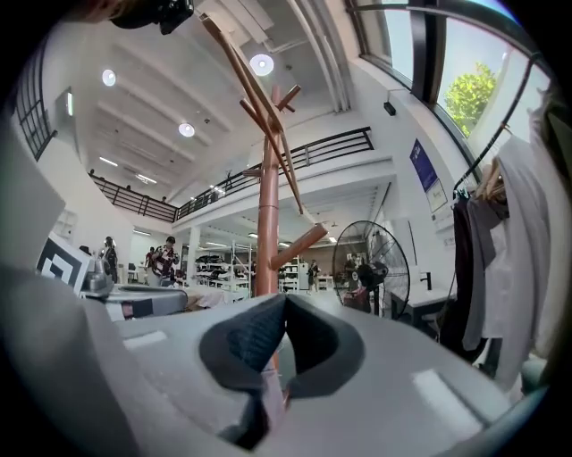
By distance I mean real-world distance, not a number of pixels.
distance pixel <332, 169> to pixel <296, 163>:
1.00 m
the pole at <265, 214> depth (from camera):
0.20 m
distance from camera to pixel <221, 216>:
3.26 m
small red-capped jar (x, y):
not found
